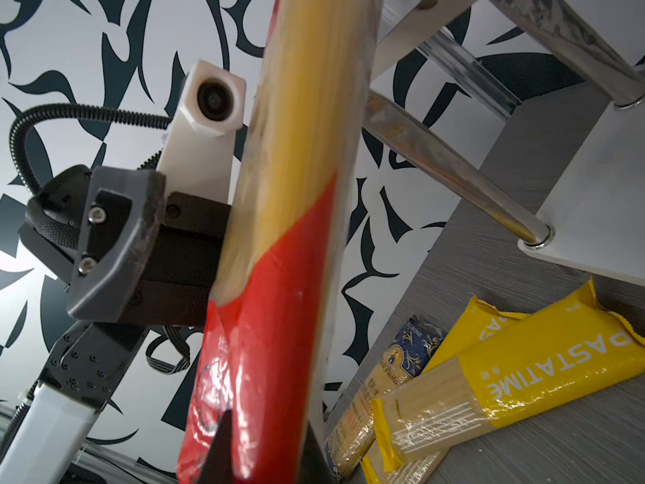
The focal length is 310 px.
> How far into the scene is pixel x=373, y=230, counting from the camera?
I'd estimate 68.6 cm.
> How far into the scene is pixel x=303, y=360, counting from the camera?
I'd estimate 6.3 cm.
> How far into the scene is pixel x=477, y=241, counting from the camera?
I'd estimate 55.4 cm.
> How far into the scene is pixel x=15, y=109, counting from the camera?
I'd estimate 46.7 cm.
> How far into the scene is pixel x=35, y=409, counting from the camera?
I'd estimate 23.7 cm.
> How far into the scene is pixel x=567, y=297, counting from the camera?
I'd estimate 36.9 cm.
